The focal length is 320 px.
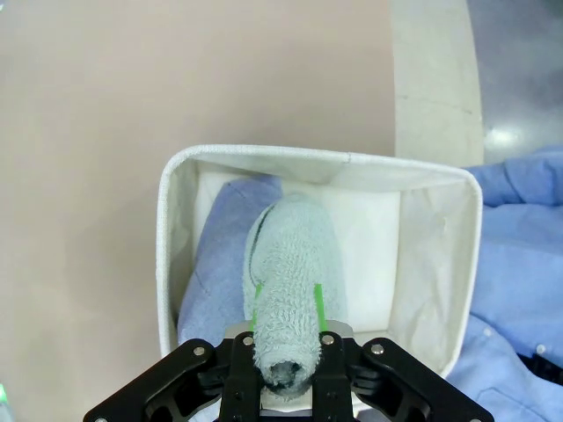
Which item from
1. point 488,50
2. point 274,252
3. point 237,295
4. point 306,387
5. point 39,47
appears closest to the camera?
point 306,387

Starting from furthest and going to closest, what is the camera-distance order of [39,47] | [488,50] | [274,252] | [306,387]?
1. [488,50]
2. [39,47]
3. [274,252]
4. [306,387]

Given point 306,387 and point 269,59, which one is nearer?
point 306,387

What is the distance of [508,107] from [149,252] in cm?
199.3

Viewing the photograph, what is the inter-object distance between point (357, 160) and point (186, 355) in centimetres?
18.6

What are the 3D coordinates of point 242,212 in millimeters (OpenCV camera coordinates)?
(-37, -6, 298)

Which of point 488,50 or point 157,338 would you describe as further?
point 488,50

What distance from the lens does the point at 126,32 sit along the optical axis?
31.3cm

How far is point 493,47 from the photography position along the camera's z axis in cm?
141.8

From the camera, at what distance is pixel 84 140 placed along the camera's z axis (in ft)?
1.046

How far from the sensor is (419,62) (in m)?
1.312

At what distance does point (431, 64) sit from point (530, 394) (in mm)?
1514

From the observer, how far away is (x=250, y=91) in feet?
1.143

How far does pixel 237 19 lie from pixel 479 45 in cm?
176.6

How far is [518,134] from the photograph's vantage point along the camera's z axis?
1499 millimetres

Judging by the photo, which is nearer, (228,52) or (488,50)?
(228,52)

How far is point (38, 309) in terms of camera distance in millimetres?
322

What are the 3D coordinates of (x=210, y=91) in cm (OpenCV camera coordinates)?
(-8.2, -14.6, 34.1)

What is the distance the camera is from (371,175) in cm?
28.1

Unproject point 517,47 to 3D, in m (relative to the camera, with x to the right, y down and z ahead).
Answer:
(1.557, -1.137, 1.464)

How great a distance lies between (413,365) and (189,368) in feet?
0.234

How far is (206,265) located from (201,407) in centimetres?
16.6

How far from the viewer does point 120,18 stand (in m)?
0.309
